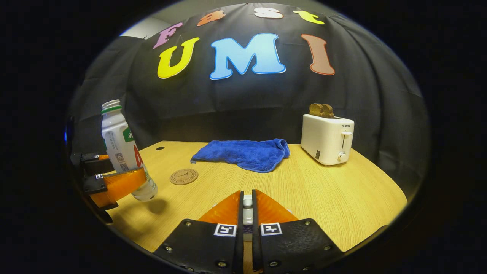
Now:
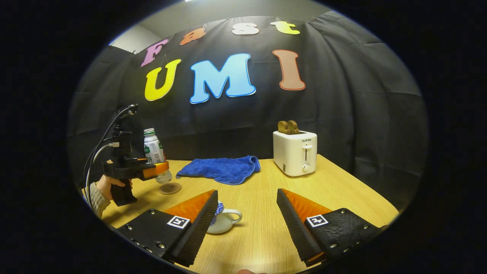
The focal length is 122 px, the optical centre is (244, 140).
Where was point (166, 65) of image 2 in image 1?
[182, 44]
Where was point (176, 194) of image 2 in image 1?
[192, 184]
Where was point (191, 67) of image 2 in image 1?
[212, 44]
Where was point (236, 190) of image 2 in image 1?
[267, 179]
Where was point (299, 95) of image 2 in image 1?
[329, 80]
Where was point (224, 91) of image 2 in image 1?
[250, 68]
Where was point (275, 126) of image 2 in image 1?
[305, 109]
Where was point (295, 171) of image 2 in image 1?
[330, 159]
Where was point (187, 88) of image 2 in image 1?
[206, 64]
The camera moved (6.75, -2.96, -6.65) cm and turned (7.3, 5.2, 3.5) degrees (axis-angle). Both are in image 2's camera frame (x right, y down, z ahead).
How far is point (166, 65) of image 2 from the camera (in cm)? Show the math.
Same point in image 1: (182, 44)
Lens distortion: too large to triangulate
Depth by eye: about 59.8 cm
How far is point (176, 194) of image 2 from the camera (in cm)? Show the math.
Same point in image 1: (192, 184)
Lens distortion: too large to triangulate
Depth by eye: about 31.7 cm
